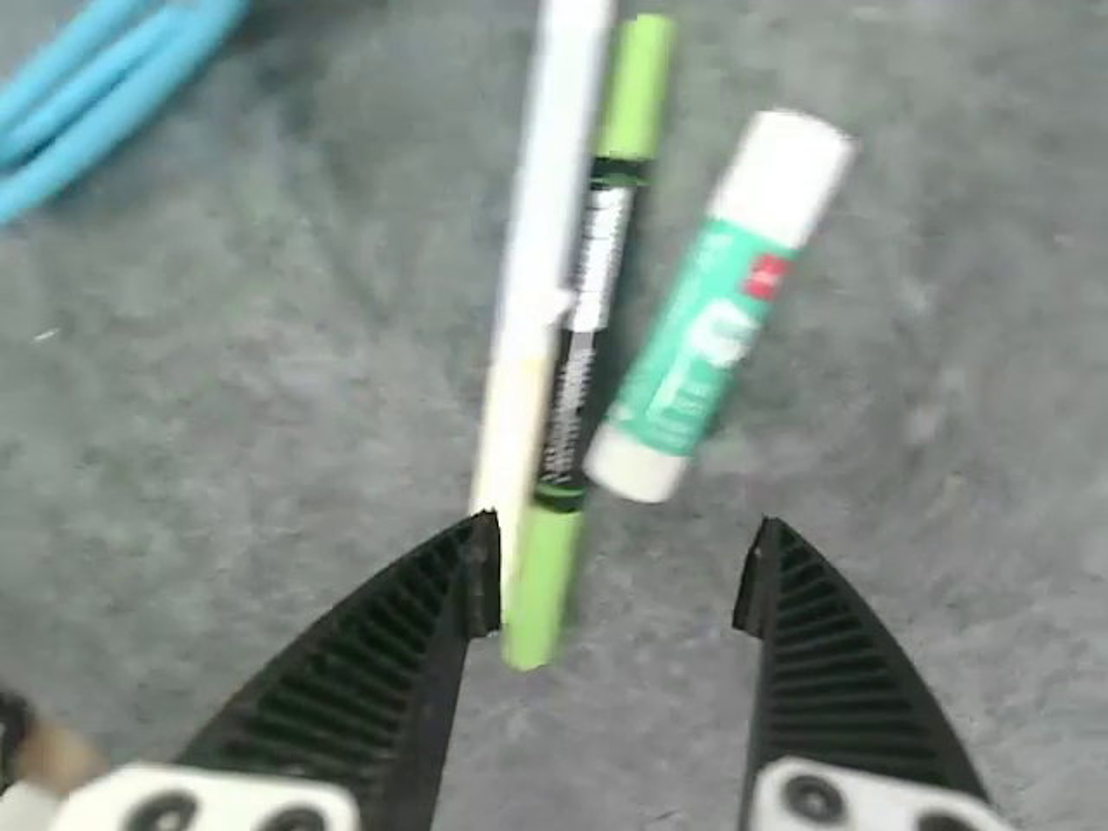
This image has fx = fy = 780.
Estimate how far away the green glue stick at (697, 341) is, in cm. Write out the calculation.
True size ≈ 8.8 cm
Edges: (618, 494), (813, 118)
Size in pixels = √((813 − 618)² + (494 − 118)²) = 424 px
Depth = focal length × true size ÷ size in pixels = 780 × 8.8 ÷ 424 = 16.2 cm
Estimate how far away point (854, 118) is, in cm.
16.9
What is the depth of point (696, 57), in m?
0.16
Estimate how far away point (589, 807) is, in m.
0.22
